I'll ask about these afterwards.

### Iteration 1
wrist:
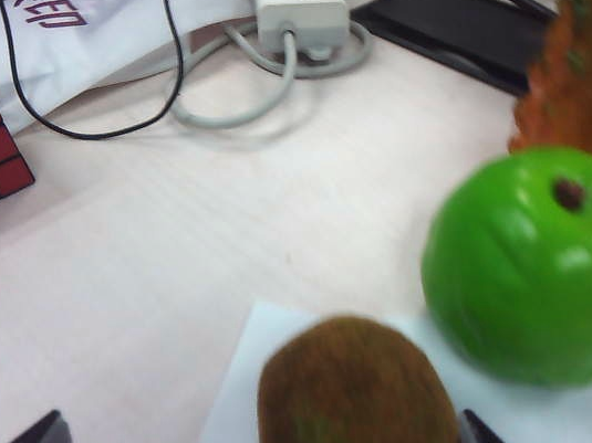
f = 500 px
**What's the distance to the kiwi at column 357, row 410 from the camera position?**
126 millimetres

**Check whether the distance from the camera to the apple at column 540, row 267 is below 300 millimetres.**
Yes

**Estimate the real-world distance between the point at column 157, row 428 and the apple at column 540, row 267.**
134 millimetres


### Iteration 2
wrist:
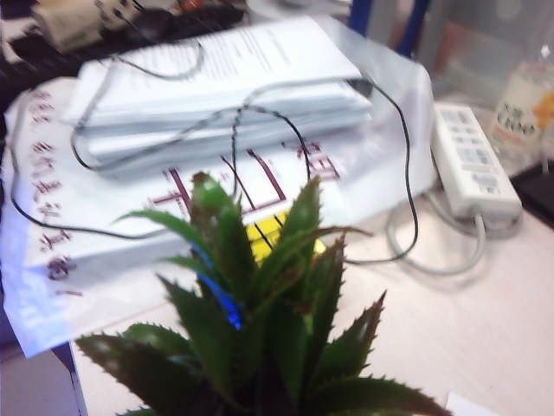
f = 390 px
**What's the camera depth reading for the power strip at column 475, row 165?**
412 millimetres

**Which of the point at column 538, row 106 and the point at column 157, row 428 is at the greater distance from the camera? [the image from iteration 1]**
The point at column 538, row 106

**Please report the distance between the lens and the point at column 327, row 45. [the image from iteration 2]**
526 millimetres

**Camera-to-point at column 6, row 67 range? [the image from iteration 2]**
593 millimetres

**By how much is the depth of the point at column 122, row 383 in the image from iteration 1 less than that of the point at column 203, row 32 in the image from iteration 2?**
459 millimetres

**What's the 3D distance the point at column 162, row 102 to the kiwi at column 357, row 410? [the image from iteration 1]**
247 millimetres

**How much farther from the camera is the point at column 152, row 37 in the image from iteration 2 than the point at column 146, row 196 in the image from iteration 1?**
337 millimetres

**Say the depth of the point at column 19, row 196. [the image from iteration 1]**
261 millimetres

